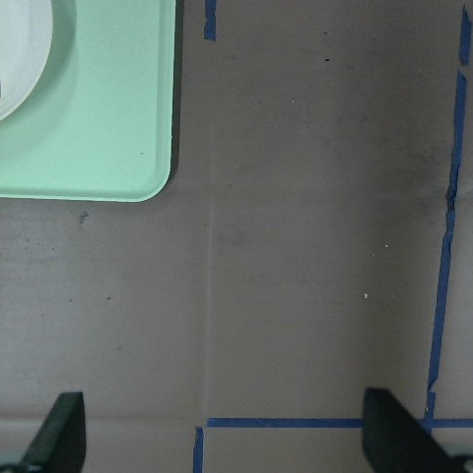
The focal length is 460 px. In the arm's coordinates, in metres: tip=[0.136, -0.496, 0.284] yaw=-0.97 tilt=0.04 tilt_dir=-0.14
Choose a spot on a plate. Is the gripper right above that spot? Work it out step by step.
Plate: pixel (20, 25)
Where the gripper would land: (195, 275)
Gap right in the image ≈ -0.150 m
Gap up in the image ≈ 0.231 m
Image right, in the arm's axes = (cos(yaw), sin(yaw)) = (cos(-0.97), sin(-0.97)) = (0.565, -0.825)
Image up, in the arm's axes = (-sin(yaw), cos(yaw)) = (0.825, 0.565)
Move = gap right · image right + gap up · image up = -0.150 · (0.565, -0.825) + 0.231 · (0.825, 0.565) = (0.106, 0.254) m
Goal = tip + move = (0.136, -0.496) + (0.106, 0.254) = (0.242, -0.242) m
Distance to move = √(0.106² + 0.254²) = 0.275 m
Lined up (within 0.02 m)? 0.275 ≥ 0.02, so no
